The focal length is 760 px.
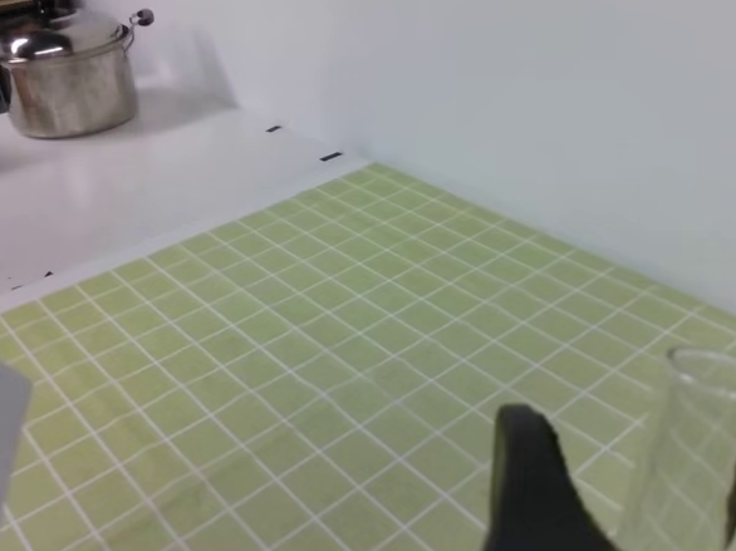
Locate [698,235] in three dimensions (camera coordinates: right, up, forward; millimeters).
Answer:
(297, 36, 696)

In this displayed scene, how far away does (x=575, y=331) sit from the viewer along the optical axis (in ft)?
2.231

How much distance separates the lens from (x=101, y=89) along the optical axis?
1.154 m

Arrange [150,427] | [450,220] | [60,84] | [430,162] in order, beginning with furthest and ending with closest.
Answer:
1. [60,84]
2. [430,162]
3. [450,220]
4. [150,427]

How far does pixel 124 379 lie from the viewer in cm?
64.9

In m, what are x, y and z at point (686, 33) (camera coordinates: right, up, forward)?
(0.258, 0.196, 0.633)

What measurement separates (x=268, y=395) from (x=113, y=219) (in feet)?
1.341

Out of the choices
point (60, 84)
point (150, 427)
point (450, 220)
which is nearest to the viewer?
point (150, 427)

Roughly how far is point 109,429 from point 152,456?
5.1 centimetres

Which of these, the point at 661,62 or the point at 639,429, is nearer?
the point at 639,429

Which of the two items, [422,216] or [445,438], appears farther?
[422,216]

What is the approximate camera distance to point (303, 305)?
73.3 cm

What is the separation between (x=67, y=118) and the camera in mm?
1148

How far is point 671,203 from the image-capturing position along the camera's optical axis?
2.312 ft

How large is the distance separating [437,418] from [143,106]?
882 mm

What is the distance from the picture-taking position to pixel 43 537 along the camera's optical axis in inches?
20.10

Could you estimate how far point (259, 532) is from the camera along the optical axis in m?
0.506

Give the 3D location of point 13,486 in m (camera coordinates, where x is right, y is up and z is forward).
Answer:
(-0.257, -0.153, 0.551)

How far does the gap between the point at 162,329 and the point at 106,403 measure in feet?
0.342

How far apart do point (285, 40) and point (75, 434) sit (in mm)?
662

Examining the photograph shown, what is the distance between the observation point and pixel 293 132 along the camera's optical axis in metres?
1.134

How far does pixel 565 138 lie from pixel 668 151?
10.9 centimetres

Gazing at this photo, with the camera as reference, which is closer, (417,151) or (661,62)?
(661,62)
